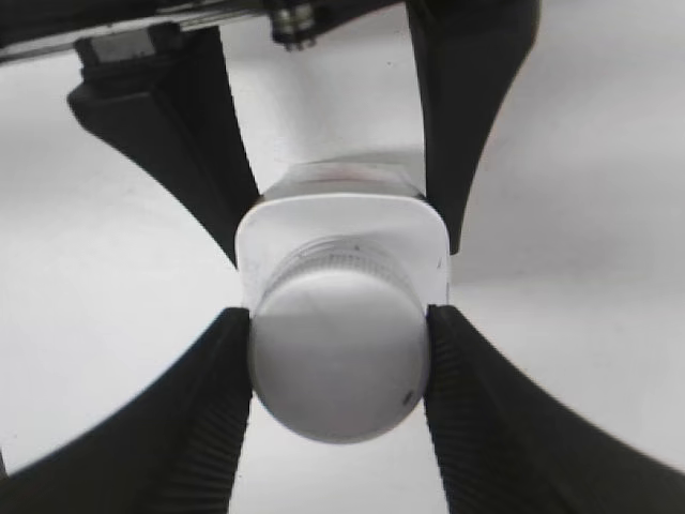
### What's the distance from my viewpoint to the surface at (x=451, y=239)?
About 14.4 centimetres

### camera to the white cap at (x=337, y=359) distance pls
About 10.8 centimetres

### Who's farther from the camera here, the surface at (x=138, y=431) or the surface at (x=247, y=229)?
The surface at (x=247, y=229)

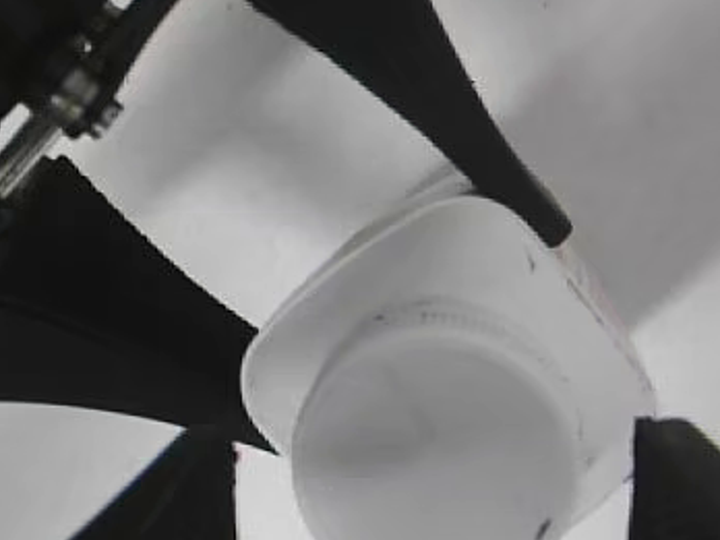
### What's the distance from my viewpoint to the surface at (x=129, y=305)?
About 16.7 centimetres

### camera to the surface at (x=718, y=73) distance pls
About 22.4 centimetres

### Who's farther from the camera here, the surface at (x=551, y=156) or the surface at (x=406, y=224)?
The surface at (x=551, y=156)

